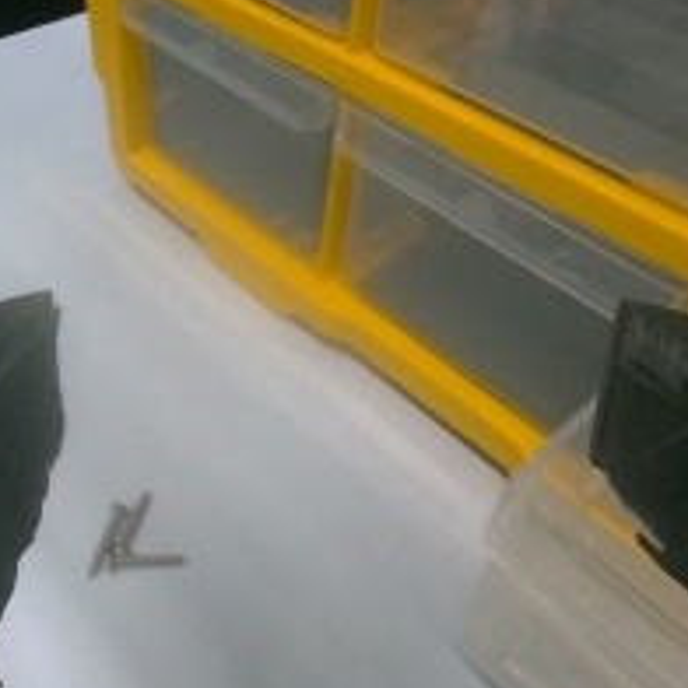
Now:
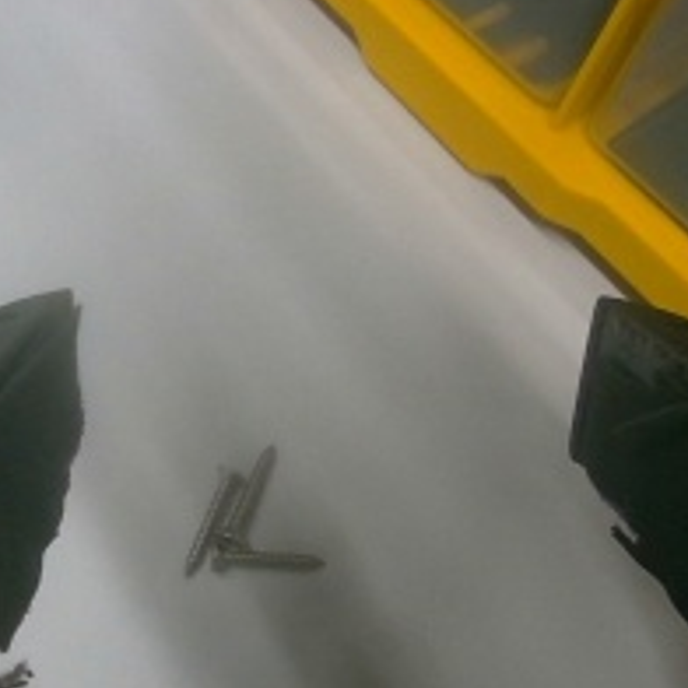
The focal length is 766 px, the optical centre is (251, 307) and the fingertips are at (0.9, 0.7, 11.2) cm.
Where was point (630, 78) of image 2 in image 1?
[353, 243]
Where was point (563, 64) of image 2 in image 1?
[318, 241]
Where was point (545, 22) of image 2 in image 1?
[312, 220]
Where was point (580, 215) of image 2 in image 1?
[346, 331]
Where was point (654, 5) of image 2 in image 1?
[350, 200]
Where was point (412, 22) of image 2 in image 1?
[233, 228]
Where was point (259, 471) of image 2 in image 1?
[139, 506]
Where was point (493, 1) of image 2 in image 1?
[281, 211]
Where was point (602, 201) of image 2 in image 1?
[357, 322]
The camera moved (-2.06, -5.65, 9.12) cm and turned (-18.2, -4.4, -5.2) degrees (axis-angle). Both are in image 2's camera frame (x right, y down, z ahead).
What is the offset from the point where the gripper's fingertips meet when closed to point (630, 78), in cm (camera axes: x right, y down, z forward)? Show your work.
In image 1: (353, 243)
Lens distortion: small
With the camera's turn undone = (353, 243) rotated by (18.2, 4.4, 5.2) degrees = (443, -7)
Shift in x = 443 - 630 = -187 px
Pixels from centre = 443 - 251 = 192 px
Depth = (focal length * move right - pixels from centre * move ahead) / shift = (766 * (-2.06) - 192 * 9.12) / (-187) = (-1577.96 - 1751.04) / (-187) = -3329 / (-187) = 17.8 cm
Right of the camera = (x - centre x) * depth / focal length = (630 - 251) * 17.8 / 766 = 8.8 cm
Down from the camera = (y - centre y) * depth / focal length = (78 - 307) * 17.8 / 766 = -5.3 cm
From the fingertips = (right, down, depth) - fingertips = (8.8, -5.3, 17.8) - (0.9, 0.7, 11.2) = (7.9, -6.0, 6.6) cm
Would the fingertips close on that exact spot? no
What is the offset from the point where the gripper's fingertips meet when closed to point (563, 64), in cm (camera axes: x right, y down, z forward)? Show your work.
In image 1: (318, 241)
Lens distortion: small
With the camera's turn undone = (318, 241) rotated by (18.2, 4.4, 5.2) degrees = (404, -12)
Shift in x = 404 - 563 = -159 px
Pixels from centre = 404 - 251 = 153 px
Depth = (focal length * move right - pixels from centre * move ahead) / shift = (766 * (-2.06) - 153 * 9.12) / (-159) = (-1577.96 - 1395.36) / (-159) = -2973.32 / (-159) = 18.7 cm
Right of the camera = (x - centre x) * depth / focal length = (563 - 251) * 18.7 / 766 = 7.6 cm
Down from the camera = (y - centre y) * depth / focal length = (64 - 307) * 18.7 / 766 = -5.9 cm
From the fingertips = (right, down, depth) - fingertips = (7.6, -5.9, 18.7) - (0.9, 0.7, 11.2) = (6.7, -6.6, 7.5) cm
Would the fingertips close on that exact spot? no
